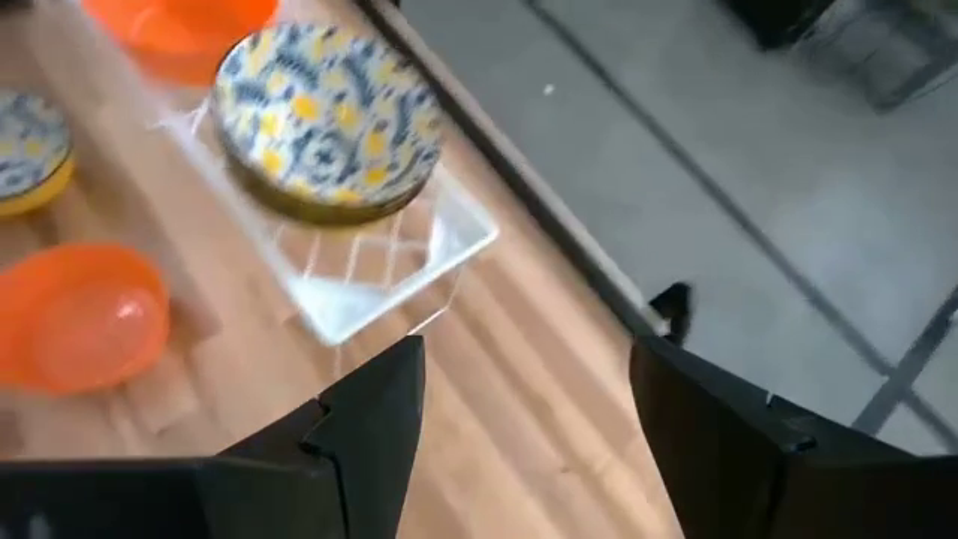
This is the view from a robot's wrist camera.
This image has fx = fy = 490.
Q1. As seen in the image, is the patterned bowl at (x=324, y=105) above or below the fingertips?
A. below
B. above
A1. B.

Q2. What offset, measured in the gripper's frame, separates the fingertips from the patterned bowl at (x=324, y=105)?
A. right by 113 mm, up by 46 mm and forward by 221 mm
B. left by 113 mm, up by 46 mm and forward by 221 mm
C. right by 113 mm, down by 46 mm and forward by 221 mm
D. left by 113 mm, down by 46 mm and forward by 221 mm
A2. B.

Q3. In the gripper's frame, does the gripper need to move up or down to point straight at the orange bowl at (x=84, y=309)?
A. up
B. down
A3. B.

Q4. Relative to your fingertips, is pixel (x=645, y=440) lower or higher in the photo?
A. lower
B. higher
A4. A.

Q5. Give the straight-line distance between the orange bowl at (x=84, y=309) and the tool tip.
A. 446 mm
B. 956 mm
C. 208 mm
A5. A.

